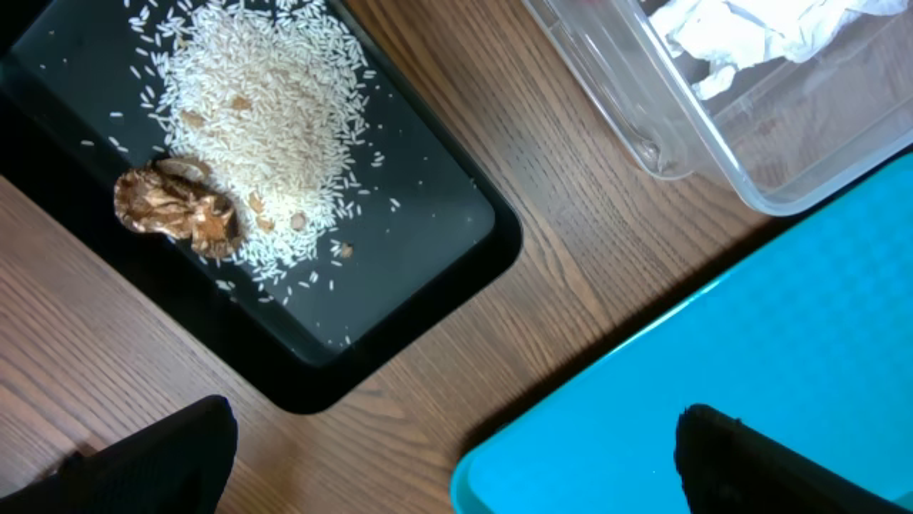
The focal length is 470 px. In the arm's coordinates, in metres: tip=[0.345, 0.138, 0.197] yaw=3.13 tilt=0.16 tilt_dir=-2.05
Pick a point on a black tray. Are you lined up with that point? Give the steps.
Black tray: pixel (435, 249)
Going straight down, the gripper lands at: (434, 212)
Error right in the image ≈ 0.000 m
Error up in the image ≈ -0.024 m
Image right, in the arm's axes = (cos(yaw), sin(yaw)) = (cos(3.13), sin(3.13)) = (-1.000, 0.012)
Image up, in the arm's axes = (-sin(yaw), cos(yaw)) = (-0.012, -1.000)
Move = error right × image right + error up × image up = 0.000 × (-1.000, 0.012) + (-0.024) × (-0.012, -1.000) = (0.000, 0.024) m
Target = tip + move = (0.345, 0.138) + (0.000, 0.024) = (0.345, 0.162) m
Length of the move = √(0.000² + 0.024²) = 0.024 m
Lined up (within 0.02 m)? 0.024 ≥ 0.02, so no
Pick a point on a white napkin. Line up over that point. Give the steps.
White napkin: pixel (733, 33)
Going straight down, the gripper lands at: (434, 212)
Error right in the image ≈ 0.148 m
Error up in the image ≈ 0.099 m
Image right, in the arm's axes = (cos(yaw), sin(yaw)) = (cos(3.13), sin(3.13)) = (-1.000, 0.012)
Image up, in the arm's axes = (-sin(yaw), cos(yaw)) = (-0.012, -1.000)
Move = error right × image right + error up × image up = 0.148 × (-1.000, 0.012) + 0.099 × (-0.012, -1.000) = (-0.149, -0.097) m
Target = tip + move = (0.345, 0.138) + (-0.149, -0.097) = (0.196, 0.041) m
Length of the move = √((-0.149)² + (-0.097)²) = 0.178 m
Lined up before the move (within 0.02 m)? 0.178 ≥ 0.02, so no
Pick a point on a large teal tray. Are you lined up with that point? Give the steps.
Large teal tray: pixel (781, 349)
Going straight down, the gripper lands at: (434, 212)
Error right in the image ≈ 0.250 m
Error up in the image ≈ -0.102 m
Image right, in the arm's axes = (cos(yaw), sin(yaw)) = (cos(3.13), sin(3.13)) = (-1.000, 0.012)
Image up, in the arm's axes = (-sin(yaw), cos(yaw)) = (-0.012, -1.000)
Move = error right × image right + error up × image up = 0.250 × (-1.000, 0.012) + (-0.102) × (-0.012, -1.000) = (-0.249, 0.105) m
Target = tip + move = (0.345, 0.138) + (-0.249, 0.105) = (0.096, 0.243) m
Length of the move = √((-0.249)² + 0.105²) = 0.270 m
Lined up (within 0.02 m)? 0.270 ≥ 0.02, so no
